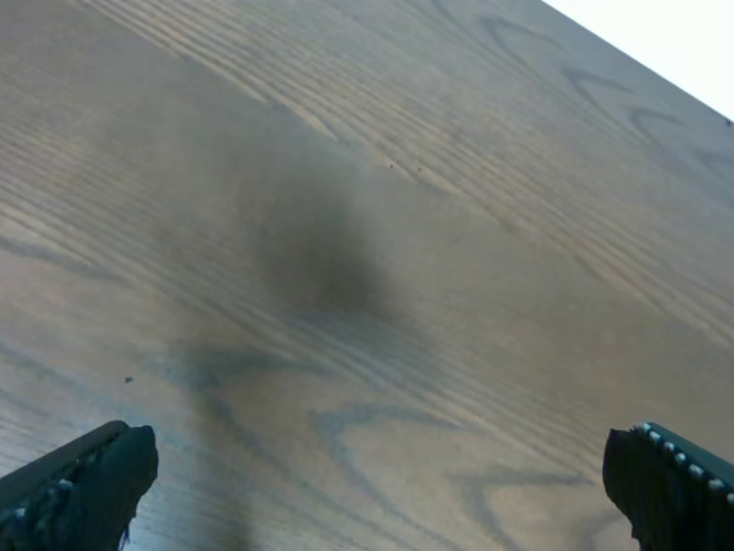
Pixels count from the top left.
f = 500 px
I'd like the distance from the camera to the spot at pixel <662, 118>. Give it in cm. 58.6 cm
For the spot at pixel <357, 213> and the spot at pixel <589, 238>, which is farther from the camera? The spot at pixel <589, 238>
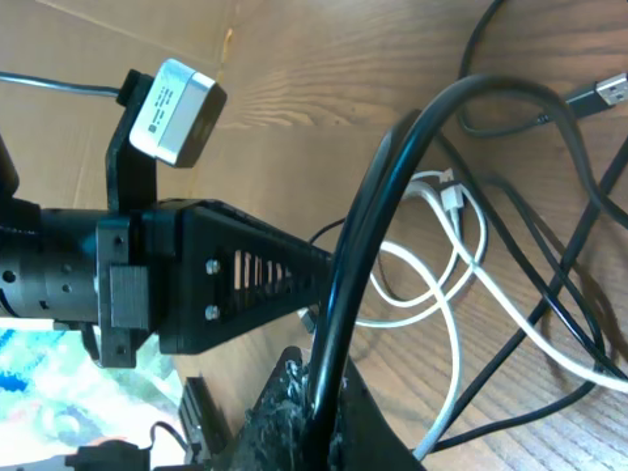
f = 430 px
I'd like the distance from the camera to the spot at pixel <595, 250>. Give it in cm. 19.2 cm
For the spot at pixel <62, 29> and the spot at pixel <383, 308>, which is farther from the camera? The spot at pixel <62, 29>
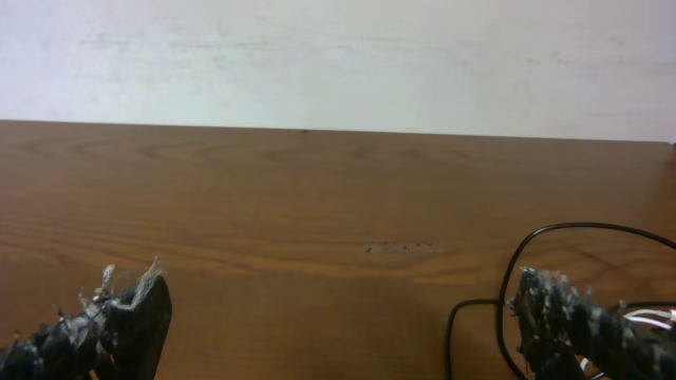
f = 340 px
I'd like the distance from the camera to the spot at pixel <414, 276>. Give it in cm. 32.3 cm
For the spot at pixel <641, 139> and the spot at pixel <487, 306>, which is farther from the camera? The spot at pixel <641, 139>
